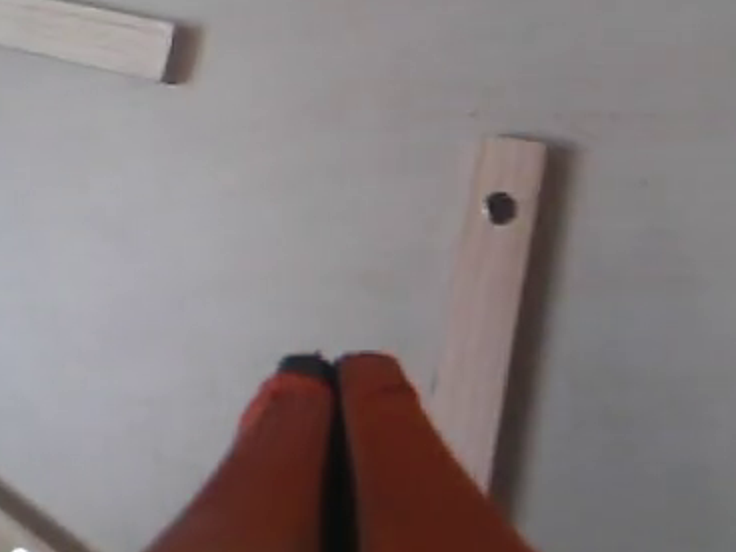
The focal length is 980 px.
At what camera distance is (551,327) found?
9.84 inches

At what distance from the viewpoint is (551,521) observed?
0.249 m

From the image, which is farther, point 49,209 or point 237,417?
point 49,209

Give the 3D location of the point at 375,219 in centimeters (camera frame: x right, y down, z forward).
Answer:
(0.2, -1.5, 26.6)

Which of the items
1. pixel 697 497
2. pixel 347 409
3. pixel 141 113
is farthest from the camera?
pixel 141 113

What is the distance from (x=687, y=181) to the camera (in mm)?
239

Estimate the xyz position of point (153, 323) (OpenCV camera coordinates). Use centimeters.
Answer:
(-6.3, 1.4, 28.9)

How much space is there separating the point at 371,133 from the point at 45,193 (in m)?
0.109

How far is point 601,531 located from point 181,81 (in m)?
0.167

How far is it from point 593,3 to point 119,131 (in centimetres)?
14.4

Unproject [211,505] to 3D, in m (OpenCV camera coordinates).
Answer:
(-0.013, 0.019, 0.085)

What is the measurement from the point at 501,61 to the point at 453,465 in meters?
0.179

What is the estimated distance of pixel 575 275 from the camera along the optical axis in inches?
9.76

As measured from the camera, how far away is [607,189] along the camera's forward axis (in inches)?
9.65

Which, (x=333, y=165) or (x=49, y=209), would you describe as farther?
(x=49, y=209)

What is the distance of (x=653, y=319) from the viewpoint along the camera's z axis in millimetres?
241

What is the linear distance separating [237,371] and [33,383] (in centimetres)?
6.9

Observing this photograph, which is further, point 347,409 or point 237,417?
point 237,417

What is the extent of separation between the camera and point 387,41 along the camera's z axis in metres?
0.266

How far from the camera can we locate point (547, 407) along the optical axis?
0.821 feet

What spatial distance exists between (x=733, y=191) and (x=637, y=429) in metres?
0.061

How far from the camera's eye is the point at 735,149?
23.5cm

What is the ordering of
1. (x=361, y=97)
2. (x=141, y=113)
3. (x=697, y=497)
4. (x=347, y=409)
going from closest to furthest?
1. (x=347, y=409)
2. (x=697, y=497)
3. (x=361, y=97)
4. (x=141, y=113)
